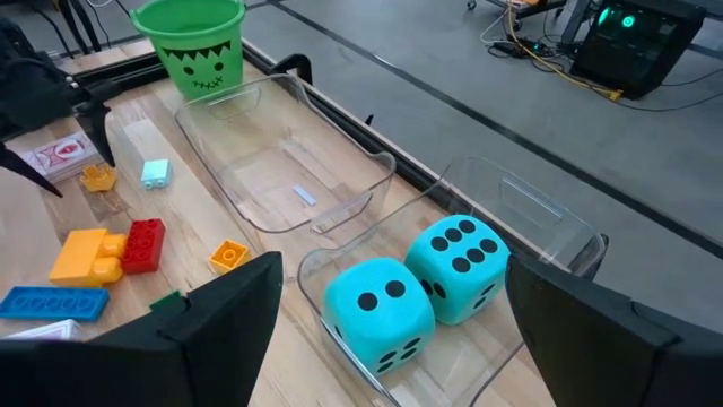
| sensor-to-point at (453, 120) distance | 2.3m. |
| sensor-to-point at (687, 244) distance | 1.6m. |
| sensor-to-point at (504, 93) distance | 2.5m. |
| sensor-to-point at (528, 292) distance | 0.1m. |
